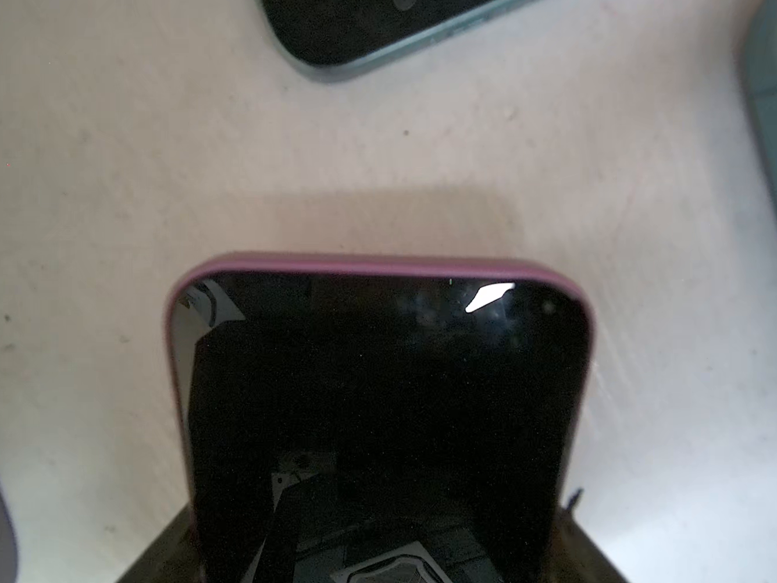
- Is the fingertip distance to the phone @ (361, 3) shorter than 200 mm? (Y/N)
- Y
